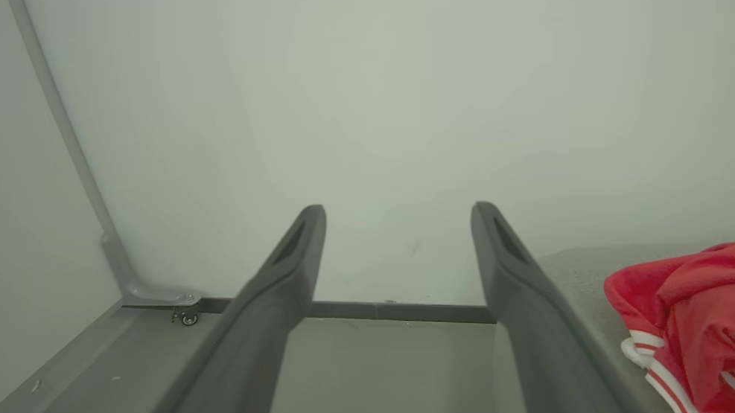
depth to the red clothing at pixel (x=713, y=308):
205 millimetres.
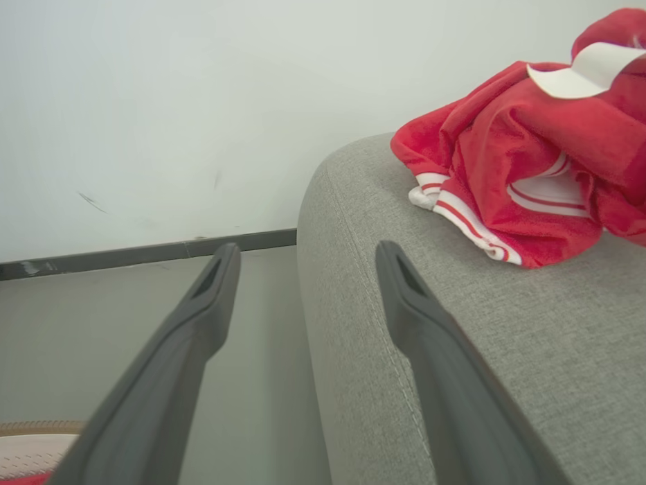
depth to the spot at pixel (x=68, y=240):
702 millimetres.
